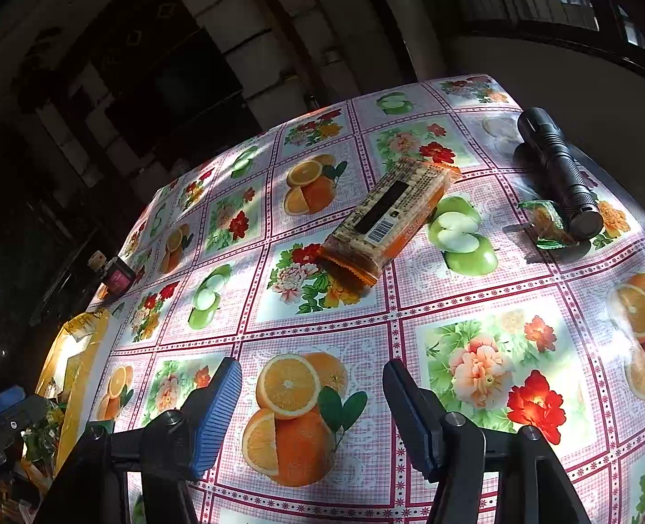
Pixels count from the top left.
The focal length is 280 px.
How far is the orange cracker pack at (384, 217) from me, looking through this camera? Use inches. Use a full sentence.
Along the camera's viewing axis, the orange cracker pack at (384, 217) is 8.5 in out.
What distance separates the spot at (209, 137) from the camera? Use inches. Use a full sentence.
The spot at (209, 137) sits 87.3 in from the camera.
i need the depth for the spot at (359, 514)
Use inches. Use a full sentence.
Seen from the camera, the spot at (359, 514) lies at a depth of 3.8 in.
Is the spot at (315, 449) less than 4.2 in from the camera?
no
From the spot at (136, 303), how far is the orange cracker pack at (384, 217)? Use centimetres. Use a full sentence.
The distance separating the spot at (136, 303) and the orange cracker pack at (384, 217) is roughly 37.8 cm.
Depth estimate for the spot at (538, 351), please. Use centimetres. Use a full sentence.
In camera coordinates, the spot at (538, 351) has a depth of 11.8 cm.
